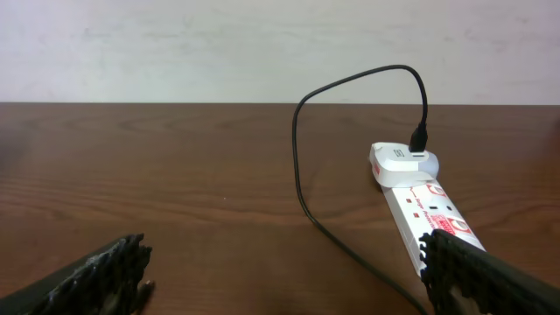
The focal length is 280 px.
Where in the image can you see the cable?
(296, 158)

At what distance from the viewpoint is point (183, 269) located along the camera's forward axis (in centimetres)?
27.2

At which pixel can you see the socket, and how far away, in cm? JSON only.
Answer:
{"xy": [420, 206], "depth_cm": 30.0}

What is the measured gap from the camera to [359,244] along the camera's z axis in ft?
0.942

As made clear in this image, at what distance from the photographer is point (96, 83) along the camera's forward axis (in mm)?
600

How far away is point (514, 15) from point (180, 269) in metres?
0.662

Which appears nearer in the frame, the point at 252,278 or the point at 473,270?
the point at 473,270

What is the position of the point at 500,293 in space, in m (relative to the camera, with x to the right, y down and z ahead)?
(0.048, 0.029, 0.060)

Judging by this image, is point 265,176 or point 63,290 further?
point 265,176

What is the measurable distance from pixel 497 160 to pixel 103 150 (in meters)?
0.617

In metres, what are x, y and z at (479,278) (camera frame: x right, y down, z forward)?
(0.048, 0.029, 0.066)

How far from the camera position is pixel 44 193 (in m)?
0.382

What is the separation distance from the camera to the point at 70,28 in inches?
21.42

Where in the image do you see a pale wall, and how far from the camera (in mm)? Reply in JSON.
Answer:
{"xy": [262, 44], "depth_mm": 546}

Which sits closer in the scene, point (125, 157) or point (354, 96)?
point (125, 157)

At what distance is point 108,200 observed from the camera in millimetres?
363

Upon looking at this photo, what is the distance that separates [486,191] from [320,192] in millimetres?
212

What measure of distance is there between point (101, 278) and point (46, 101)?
0.749 metres

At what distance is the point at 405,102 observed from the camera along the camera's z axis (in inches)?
23.27

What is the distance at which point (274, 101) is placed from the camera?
60.6 centimetres
